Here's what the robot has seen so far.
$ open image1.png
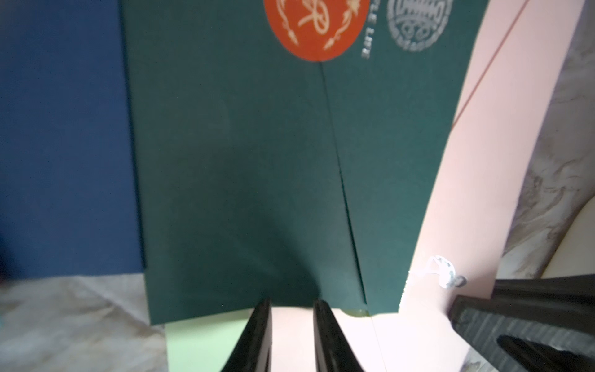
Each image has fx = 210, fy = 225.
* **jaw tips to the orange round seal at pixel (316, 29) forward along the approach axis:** 0.02 m
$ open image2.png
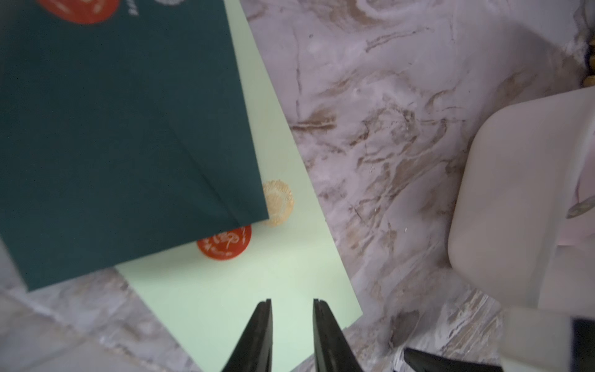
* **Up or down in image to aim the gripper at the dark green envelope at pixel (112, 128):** up
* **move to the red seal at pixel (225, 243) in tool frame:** 0.04 m to the left, 0.01 m up, 0.03 m forward
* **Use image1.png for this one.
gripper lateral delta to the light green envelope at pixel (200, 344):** 0.04 m to the left
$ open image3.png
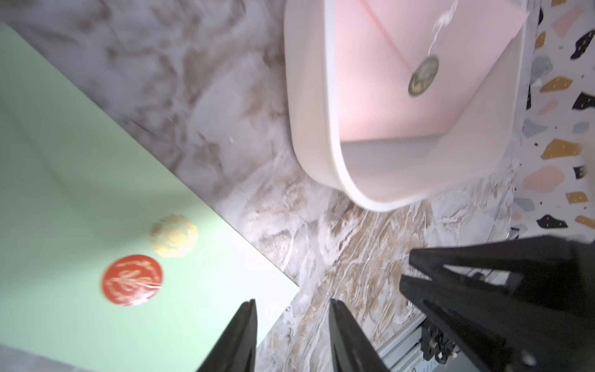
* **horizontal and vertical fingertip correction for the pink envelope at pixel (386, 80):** 0.07 m to the right, 0.09 m up
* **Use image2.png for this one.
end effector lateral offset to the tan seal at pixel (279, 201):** 0.01 m to the left
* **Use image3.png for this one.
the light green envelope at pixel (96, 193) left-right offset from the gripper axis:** 0.10 m to the left
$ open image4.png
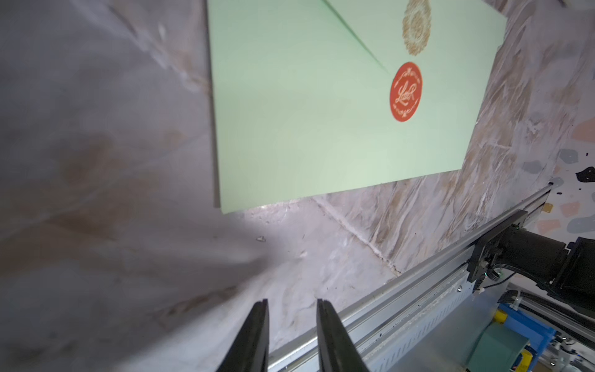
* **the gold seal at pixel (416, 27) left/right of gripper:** right
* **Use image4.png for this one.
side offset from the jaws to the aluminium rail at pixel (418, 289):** 0.14 m to the right
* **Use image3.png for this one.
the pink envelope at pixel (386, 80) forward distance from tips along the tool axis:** 0.12 m
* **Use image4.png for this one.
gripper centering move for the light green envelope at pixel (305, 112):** 0.01 m to the right, 0.08 m up
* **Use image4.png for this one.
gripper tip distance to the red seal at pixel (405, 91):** 0.13 m
